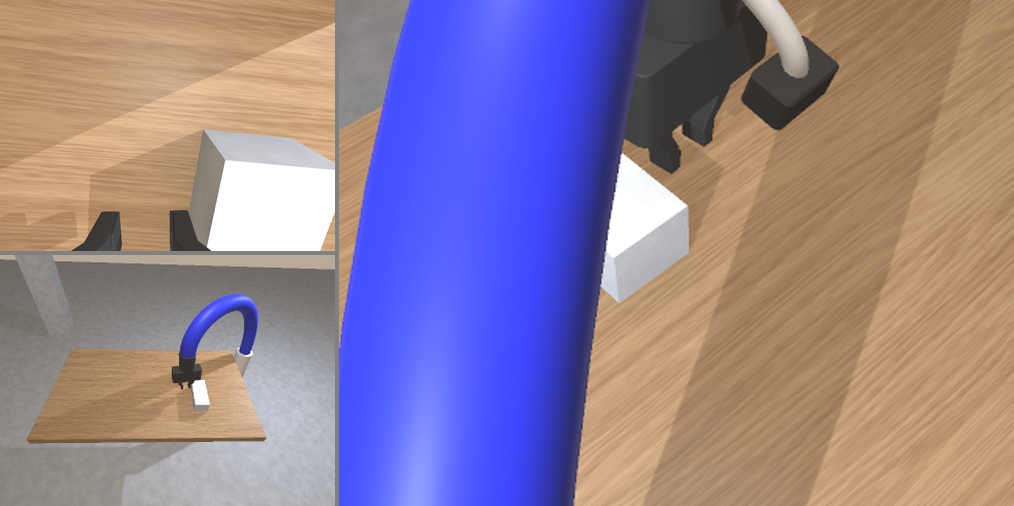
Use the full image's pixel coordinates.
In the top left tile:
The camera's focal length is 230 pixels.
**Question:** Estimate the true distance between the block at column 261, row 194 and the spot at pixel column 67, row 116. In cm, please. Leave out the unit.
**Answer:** 11.4

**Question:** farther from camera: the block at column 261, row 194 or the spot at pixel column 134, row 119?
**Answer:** spot at pixel column 134, row 119

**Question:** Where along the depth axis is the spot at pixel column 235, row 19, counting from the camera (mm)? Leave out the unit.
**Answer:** 129

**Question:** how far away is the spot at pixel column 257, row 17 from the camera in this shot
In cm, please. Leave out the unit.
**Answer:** 12.9

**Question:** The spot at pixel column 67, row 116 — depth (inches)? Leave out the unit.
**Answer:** 5.4

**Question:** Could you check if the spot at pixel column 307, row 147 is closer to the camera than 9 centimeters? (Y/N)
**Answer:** N.

